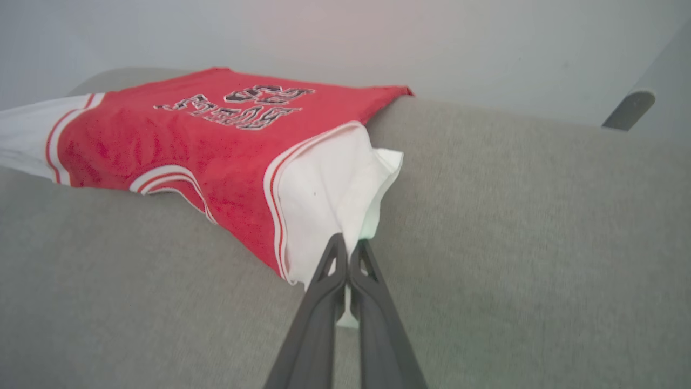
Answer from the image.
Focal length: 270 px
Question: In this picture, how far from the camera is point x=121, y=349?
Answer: ~208 millimetres

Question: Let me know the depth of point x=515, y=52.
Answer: ~375 millimetres

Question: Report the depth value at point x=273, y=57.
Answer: ~520 millimetres

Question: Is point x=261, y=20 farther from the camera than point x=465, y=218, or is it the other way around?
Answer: point x=261, y=20

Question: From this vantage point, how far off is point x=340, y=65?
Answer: ~488 millimetres

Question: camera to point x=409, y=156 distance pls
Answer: ~285 millimetres

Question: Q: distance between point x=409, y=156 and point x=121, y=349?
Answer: ~309 millimetres

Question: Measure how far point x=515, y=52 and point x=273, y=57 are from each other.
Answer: ~413 millimetres

